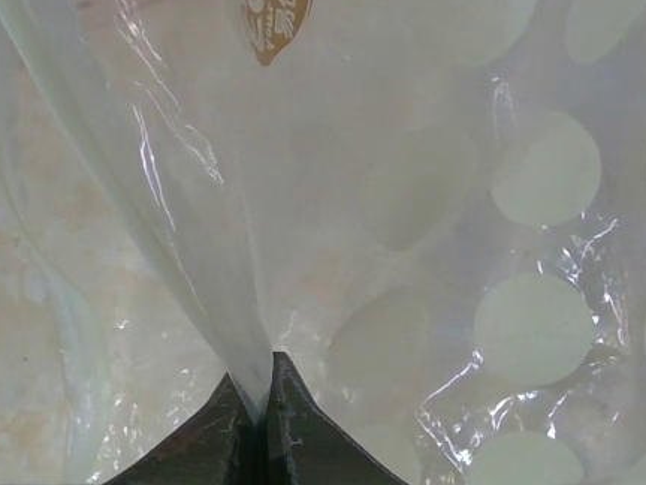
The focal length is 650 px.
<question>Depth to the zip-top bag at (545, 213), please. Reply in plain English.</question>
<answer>Relative to the camera, the zip-top bag at (545, 213) sits at a depth of 240 millimeters.</answer>
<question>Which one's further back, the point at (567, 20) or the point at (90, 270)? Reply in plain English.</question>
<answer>Depth comparison of the point at (567, 20) and the point at (90, 270): the farther is the point at (90, 270).</answer>
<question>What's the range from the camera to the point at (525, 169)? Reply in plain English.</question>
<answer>In camera coordinates, the point at (525, 169) has a depth of 240 millimeters.</answer>
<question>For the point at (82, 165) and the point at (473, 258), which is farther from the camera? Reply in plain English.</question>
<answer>Of the point at (82, 165) and the point at (473, 258), the one sitting further away is the point at (82, 165).</answer>
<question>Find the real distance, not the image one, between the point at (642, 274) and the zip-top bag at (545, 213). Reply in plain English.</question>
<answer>In the real scene, the point at (642, 274) and the zip-top bag at (545, 213) are separated by 40 millimeters, point to point.</answer>
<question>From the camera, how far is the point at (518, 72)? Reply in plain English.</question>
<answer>The depth of the point at (518, 72) is 242 millimeters.</answer>
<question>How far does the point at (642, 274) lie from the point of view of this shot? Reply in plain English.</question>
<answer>Along the camera's viewing axis, the point at (642, 274) is 237 millimeters out.</answer>
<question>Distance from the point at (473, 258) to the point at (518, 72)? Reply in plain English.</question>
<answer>The point at (518, 72) and the point at (473, 258) are 69 millimeters apart.</answer>
